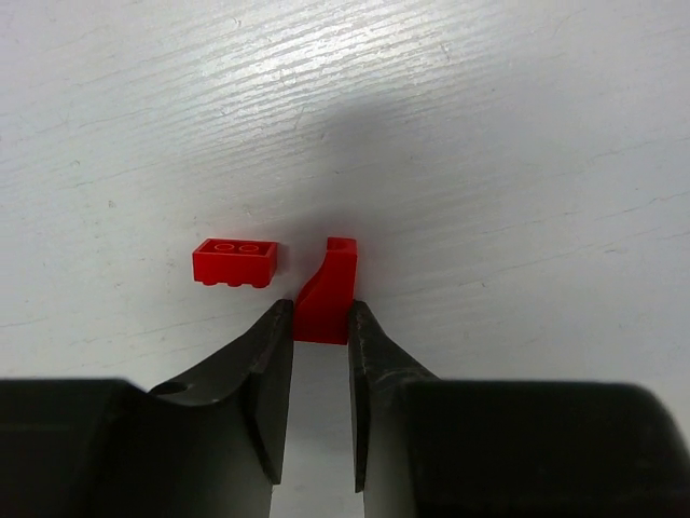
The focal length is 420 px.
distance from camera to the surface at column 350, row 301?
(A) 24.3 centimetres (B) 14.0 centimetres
B
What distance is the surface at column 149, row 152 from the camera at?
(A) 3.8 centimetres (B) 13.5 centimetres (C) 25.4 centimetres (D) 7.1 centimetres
B
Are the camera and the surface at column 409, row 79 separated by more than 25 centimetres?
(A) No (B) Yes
A
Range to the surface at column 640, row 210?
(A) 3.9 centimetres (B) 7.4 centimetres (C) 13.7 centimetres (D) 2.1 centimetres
C
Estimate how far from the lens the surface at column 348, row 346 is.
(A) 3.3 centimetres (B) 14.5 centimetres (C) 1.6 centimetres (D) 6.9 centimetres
B
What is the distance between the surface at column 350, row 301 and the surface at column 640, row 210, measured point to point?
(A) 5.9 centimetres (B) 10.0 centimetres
B
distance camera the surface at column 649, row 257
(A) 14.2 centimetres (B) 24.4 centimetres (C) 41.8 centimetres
A
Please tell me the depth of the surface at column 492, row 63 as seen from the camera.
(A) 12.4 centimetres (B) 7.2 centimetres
A
